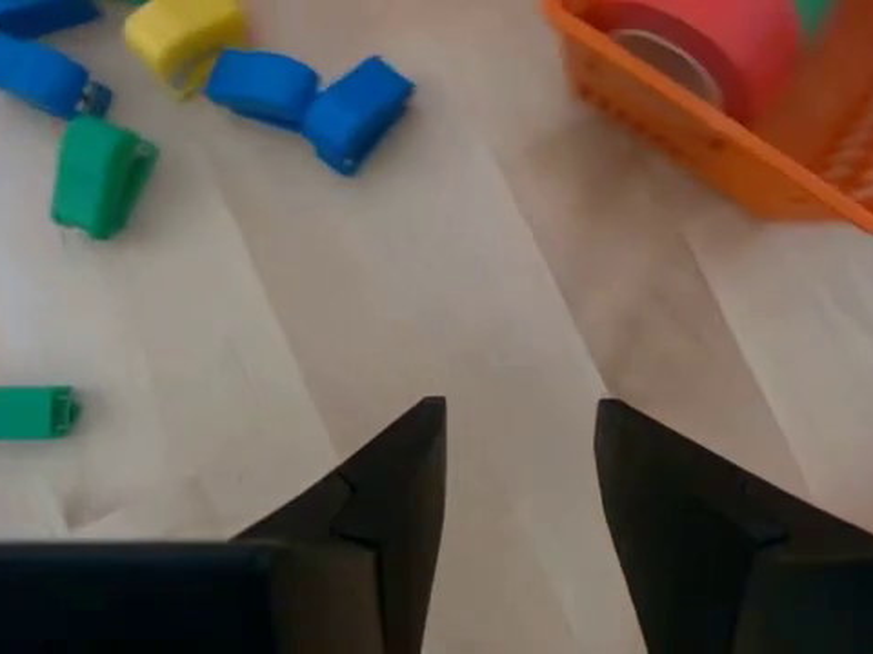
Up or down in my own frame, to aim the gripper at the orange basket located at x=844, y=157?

Up

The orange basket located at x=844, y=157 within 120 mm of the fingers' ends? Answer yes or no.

No

